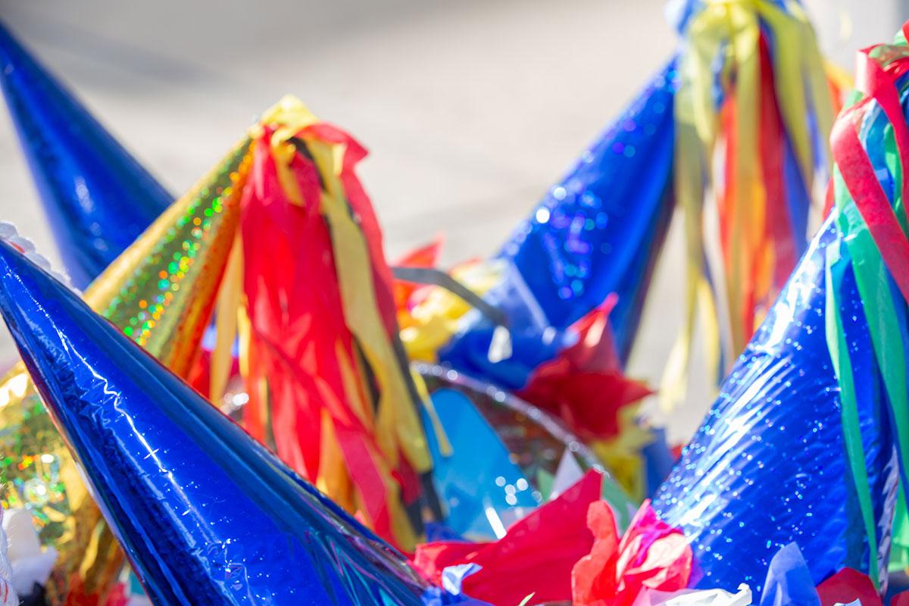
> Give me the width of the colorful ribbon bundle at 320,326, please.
~3.9 inches.
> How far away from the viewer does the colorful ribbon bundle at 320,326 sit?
~40.8 inches.
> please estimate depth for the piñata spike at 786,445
~35.4 inches.
